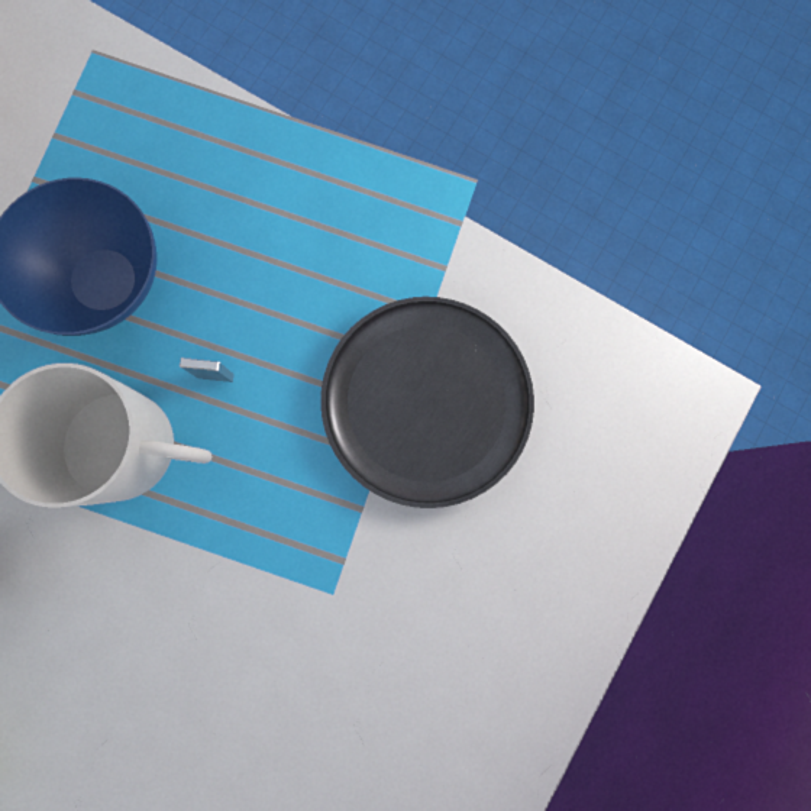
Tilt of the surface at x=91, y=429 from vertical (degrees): 90
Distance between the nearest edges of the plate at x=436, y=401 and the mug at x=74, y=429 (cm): 9
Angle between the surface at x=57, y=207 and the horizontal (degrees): 63
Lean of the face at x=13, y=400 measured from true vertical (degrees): 2
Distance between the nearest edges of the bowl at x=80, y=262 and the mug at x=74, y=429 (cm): 3
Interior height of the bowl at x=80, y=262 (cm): 6
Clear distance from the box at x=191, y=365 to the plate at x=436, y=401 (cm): 8
